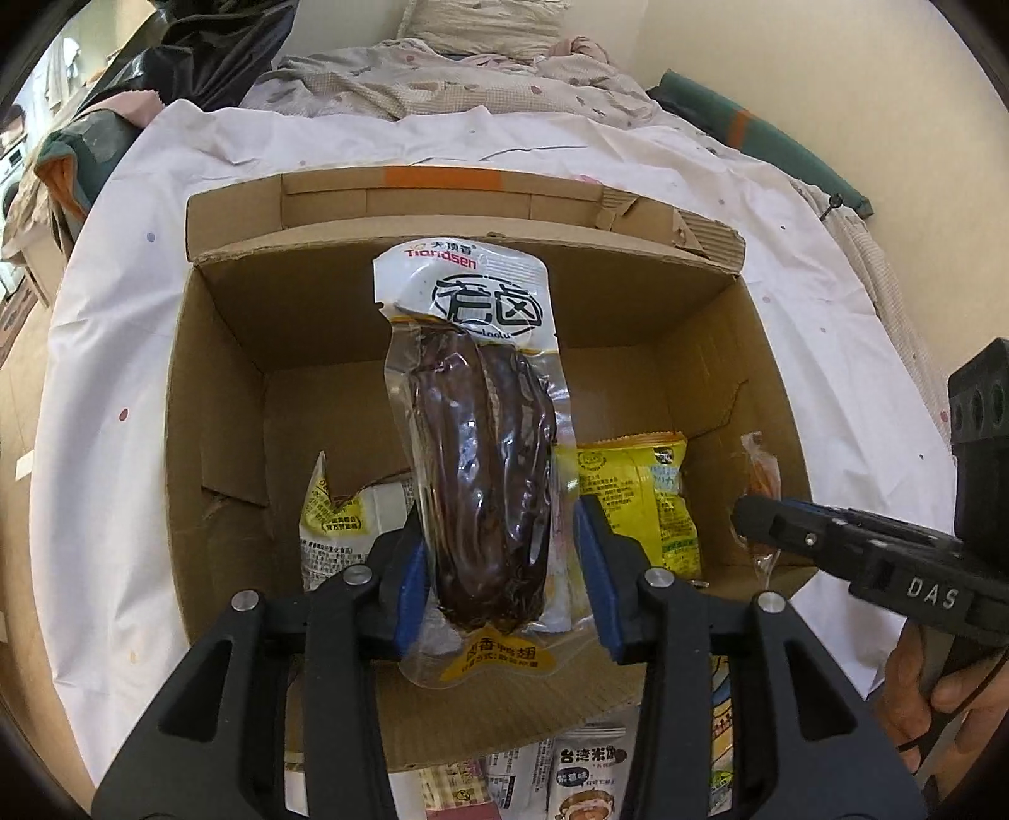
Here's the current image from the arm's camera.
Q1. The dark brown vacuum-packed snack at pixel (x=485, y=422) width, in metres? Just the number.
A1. 0.034

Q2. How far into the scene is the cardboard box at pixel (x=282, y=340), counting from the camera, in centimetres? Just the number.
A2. 17.0

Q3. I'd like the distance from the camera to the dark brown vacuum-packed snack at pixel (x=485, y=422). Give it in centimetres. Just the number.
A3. 10.4

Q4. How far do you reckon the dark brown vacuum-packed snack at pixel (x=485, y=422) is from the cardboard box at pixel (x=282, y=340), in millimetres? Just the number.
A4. 131

